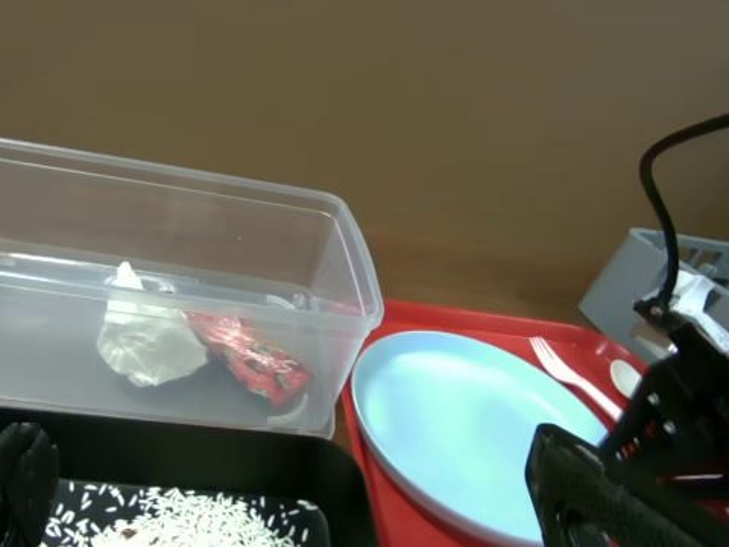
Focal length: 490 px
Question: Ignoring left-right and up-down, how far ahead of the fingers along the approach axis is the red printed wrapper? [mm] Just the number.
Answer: 156

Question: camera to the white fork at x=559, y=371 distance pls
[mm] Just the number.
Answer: 428

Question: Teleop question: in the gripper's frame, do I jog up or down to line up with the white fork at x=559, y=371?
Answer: down

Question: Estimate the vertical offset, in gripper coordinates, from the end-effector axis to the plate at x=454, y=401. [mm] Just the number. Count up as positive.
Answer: -177

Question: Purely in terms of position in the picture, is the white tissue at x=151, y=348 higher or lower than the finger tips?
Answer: higher

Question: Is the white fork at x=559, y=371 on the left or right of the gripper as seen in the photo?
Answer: right

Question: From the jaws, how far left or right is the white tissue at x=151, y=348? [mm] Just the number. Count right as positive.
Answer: -77

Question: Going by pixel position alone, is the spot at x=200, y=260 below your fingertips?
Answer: nope

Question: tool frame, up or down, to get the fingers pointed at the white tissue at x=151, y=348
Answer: down

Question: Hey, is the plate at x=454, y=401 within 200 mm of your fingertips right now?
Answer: nope

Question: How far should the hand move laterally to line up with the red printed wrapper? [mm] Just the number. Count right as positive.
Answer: -13

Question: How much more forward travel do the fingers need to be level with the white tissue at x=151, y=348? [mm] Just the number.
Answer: 152

